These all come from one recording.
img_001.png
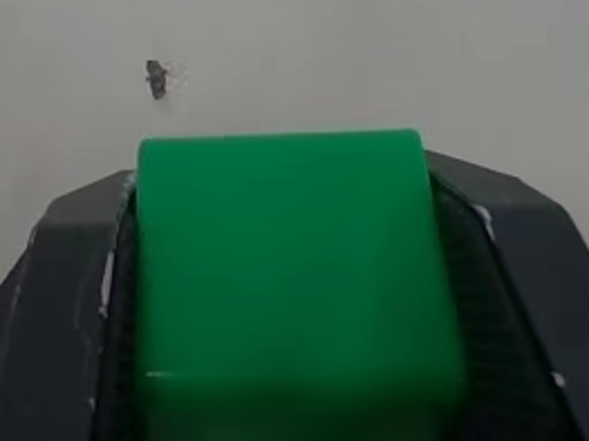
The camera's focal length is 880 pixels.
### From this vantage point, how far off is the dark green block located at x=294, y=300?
around 0.078 m

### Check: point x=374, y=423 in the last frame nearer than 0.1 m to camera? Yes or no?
yes

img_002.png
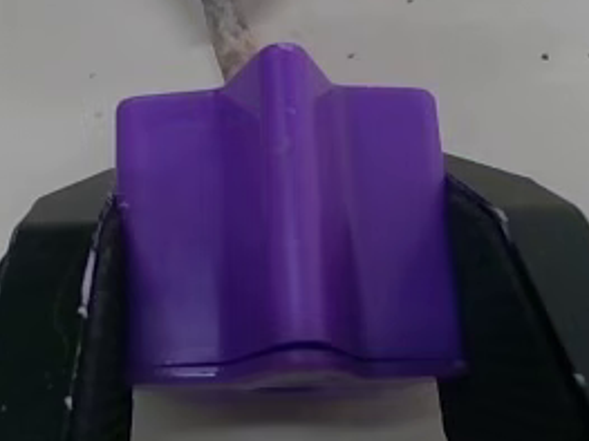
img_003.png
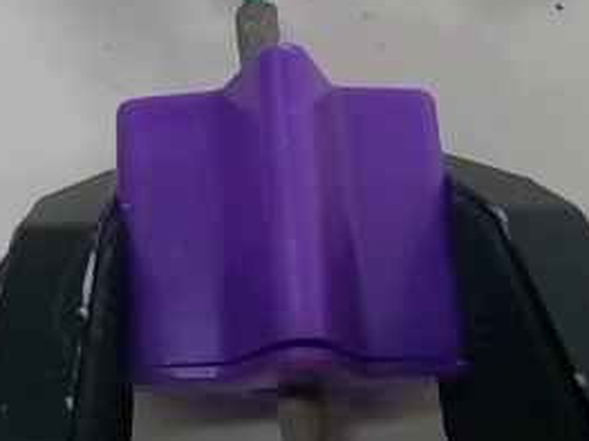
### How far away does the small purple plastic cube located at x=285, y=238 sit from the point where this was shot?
around 0.074 m

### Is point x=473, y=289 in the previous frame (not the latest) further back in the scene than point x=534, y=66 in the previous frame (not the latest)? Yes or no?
no

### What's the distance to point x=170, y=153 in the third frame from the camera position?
around 0.085 m

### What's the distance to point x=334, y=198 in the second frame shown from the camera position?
around 0.081 m

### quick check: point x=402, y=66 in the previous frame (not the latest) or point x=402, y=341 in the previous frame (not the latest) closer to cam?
point x=402, y=341 in the previous frame (not the latest)

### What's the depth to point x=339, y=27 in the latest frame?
around 0.115 m

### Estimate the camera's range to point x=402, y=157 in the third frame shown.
around 0.087 m

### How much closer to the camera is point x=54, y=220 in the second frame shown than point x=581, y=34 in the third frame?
0.036 m

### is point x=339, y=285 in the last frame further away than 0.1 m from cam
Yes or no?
no

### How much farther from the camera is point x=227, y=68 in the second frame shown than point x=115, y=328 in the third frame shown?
0.031 m

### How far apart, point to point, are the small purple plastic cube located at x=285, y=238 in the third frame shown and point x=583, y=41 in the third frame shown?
around 0.059 m

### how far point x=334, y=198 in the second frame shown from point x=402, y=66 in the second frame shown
around 0.040 m

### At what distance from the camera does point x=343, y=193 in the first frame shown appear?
around 0.083 m

